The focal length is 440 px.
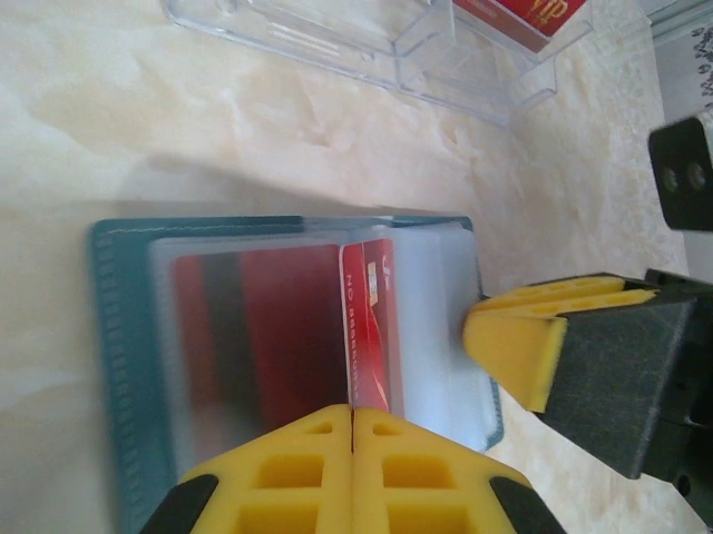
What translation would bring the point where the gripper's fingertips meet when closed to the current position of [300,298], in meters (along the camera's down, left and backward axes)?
(-0.026, 0.016, -0.040)

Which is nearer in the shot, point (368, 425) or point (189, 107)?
point (368, 425)

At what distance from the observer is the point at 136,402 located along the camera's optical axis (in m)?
0.101

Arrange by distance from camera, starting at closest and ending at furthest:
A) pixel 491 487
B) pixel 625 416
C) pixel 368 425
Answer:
pixel 491 487, pixel 368 425, pixel 625 416

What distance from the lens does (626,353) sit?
133 millimetres

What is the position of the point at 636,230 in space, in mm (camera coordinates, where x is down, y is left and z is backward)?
(-39, -278, -420)

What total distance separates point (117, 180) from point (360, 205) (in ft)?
0.272

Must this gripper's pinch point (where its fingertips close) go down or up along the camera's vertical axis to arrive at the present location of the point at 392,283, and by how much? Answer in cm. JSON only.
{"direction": "up", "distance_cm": 3.0}

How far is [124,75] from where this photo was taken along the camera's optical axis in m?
0.110

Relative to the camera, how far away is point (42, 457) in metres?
0.088

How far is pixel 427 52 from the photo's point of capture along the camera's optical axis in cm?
20.3

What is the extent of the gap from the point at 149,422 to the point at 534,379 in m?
0.115

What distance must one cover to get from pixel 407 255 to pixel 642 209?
0.407 meters

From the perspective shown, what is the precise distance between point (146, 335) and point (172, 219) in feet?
0.098

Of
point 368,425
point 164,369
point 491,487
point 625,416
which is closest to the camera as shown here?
point 491,487

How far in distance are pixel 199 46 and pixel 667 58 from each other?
804 mm

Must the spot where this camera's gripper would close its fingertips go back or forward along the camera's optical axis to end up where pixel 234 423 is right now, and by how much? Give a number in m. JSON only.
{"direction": "forward", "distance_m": 0.022}

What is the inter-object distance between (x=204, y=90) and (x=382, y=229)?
7.3 cm

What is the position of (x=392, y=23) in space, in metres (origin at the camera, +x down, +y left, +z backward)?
(-0.109, -0.019, -0.191)

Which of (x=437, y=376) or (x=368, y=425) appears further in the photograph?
(x=437, y=376)

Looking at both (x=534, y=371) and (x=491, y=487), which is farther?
(x=534, y=371)

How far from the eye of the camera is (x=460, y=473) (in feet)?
0.213

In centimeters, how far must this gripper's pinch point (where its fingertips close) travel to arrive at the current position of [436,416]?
7.2

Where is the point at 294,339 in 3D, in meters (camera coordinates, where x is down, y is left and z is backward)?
(0.021, 0.016, -0.131)

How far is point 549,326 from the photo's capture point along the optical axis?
138 mm

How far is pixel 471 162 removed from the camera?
0.222 metres

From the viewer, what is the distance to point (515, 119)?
26.5cm
